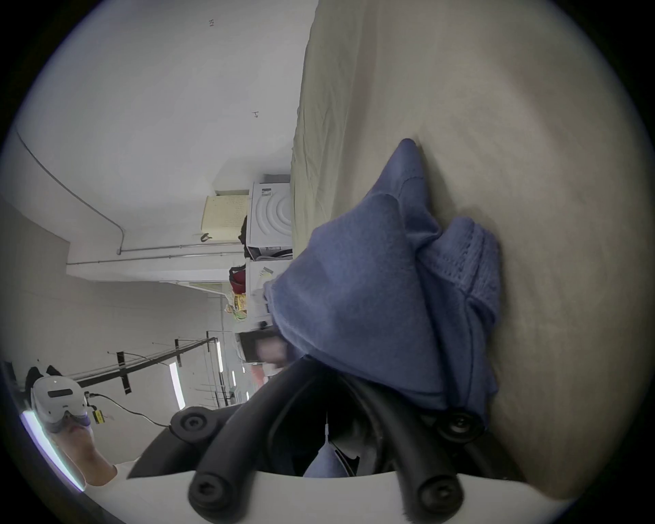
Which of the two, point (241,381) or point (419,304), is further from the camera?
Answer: Point (241,381)
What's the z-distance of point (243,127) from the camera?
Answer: 0.99 metres
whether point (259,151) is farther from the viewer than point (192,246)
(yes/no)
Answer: No
